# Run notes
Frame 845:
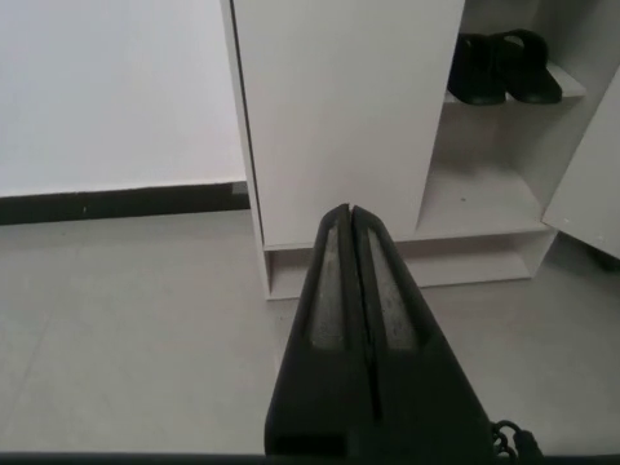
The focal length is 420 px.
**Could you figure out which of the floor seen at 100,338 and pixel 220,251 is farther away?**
pixel 220,251

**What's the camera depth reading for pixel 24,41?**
693 millimeters

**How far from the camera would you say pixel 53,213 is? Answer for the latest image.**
915 millimeters

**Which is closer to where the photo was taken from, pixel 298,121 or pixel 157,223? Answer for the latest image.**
pixel 298,121

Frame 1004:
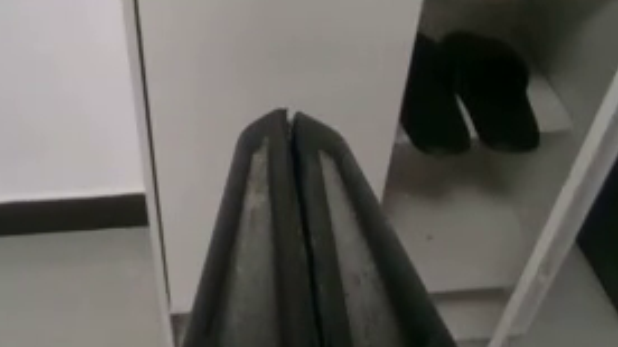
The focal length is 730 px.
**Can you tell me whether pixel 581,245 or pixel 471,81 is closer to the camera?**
pixel 471,81

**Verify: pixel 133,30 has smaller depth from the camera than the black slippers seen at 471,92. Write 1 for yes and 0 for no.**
1

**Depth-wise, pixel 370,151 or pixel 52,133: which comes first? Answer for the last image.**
pixel 370,151

